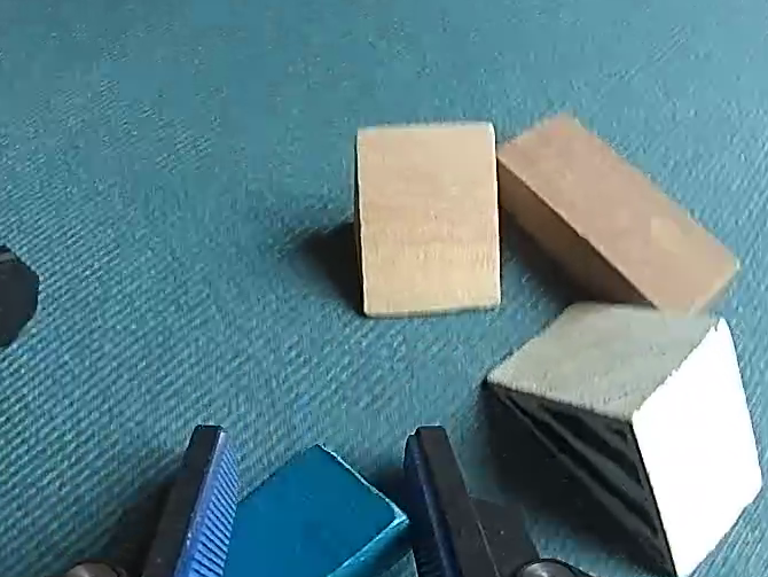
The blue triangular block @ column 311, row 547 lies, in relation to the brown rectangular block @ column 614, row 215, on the left side of it in the image.
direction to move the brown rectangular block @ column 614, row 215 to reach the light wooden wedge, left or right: left
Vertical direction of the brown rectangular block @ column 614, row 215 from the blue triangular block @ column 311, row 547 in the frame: up
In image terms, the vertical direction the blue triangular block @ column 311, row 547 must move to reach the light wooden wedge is up.
